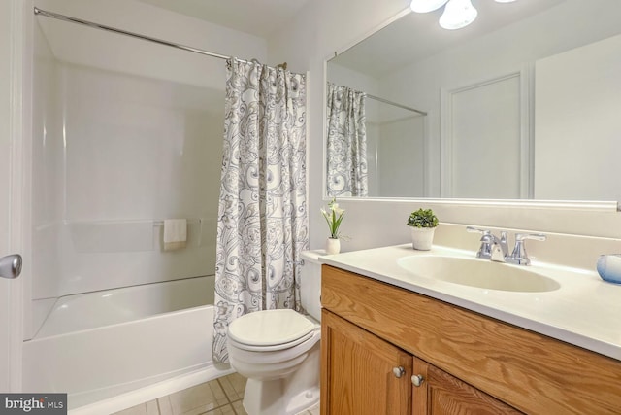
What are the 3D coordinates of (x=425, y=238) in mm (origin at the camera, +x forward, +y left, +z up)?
(1061, -449, -121)

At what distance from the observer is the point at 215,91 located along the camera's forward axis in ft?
8.02

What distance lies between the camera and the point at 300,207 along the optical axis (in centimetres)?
189

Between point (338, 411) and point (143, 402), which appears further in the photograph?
point (143, 402)

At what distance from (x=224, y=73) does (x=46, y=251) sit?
1.87m

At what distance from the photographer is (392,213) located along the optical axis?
1.35 meters

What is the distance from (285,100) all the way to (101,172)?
1.51 meters

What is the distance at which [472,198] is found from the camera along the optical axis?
1.07 metres

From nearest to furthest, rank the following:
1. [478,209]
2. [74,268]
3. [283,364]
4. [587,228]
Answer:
[587,228]
[478,209]
[283,364]
[74,268]

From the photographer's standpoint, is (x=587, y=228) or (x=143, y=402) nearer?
(x=587, y=228)

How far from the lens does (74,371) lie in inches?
52.9

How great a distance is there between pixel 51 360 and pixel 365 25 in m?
2.32

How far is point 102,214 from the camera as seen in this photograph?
6.78ft

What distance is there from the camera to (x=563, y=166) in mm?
864

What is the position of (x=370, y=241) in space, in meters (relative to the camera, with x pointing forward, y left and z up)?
(1.47, -0.32, -0.18)

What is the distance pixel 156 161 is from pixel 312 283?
1682 mm

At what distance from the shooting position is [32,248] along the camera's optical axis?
4.45ft

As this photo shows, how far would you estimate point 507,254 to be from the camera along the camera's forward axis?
89cm

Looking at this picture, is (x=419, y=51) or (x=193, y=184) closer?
(x=419, y=51)

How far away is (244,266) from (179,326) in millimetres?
483

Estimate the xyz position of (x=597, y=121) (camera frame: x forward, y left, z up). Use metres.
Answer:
(0.80, -0.85, 0.26)

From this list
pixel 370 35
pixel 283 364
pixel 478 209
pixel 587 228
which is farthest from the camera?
pixel 370 35

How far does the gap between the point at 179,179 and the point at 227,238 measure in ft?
3.43
